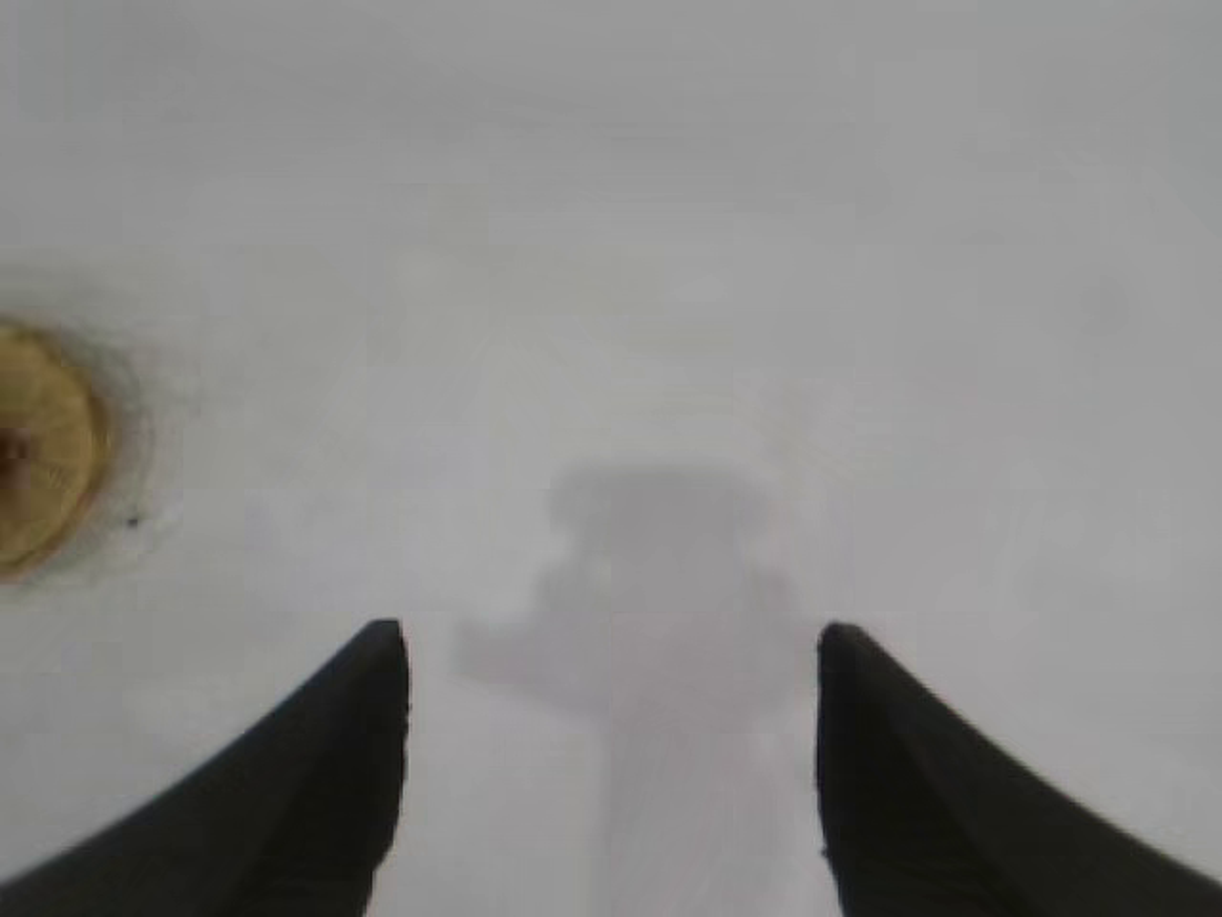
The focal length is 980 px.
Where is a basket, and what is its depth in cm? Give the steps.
Position in the image: (44, 469)
Endpoints: (60, 339), (60, 547)
Apparent span = 547 − 339 = 208 px
Actual span ≈ 9.3 cm
Depth = focal length × actual span / apparent span = 980 × 9.3 / 208 = 43.8 cm
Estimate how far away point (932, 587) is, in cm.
42.3
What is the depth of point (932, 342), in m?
0.438
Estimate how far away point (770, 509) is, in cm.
42.8
